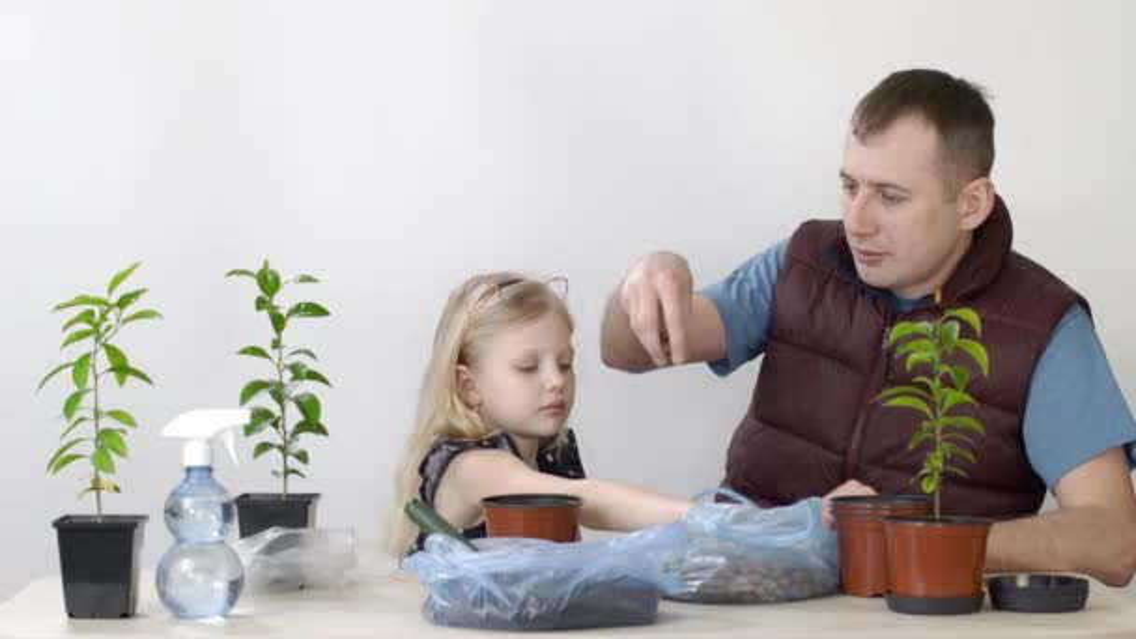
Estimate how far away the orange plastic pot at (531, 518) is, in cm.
368.0
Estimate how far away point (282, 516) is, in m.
3.948
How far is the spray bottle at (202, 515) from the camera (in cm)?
350.9
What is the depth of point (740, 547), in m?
3.572
